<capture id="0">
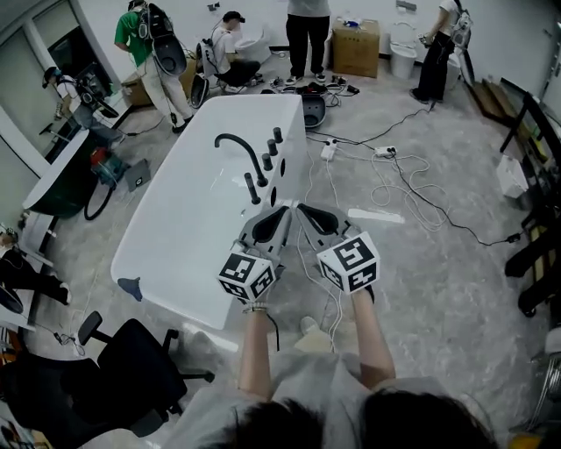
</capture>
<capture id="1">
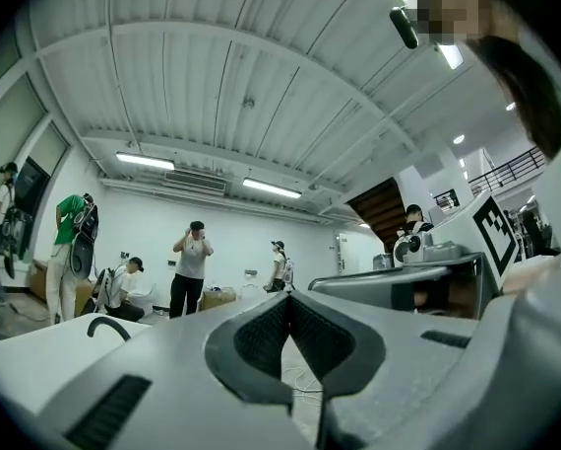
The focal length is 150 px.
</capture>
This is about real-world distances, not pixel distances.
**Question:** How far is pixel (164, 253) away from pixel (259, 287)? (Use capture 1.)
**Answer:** 2.31 meters or so.

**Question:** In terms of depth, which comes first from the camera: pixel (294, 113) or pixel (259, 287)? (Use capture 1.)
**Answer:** That would be pixel (294, 113).

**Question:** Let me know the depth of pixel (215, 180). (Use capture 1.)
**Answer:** Approximately 2.89 meters.

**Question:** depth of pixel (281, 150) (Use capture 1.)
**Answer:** Looks like 2.31 meters.

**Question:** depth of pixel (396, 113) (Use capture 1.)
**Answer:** About 1.23 meters.

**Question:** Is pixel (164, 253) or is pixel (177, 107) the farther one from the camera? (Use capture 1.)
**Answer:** That would be pixel (164, 253).

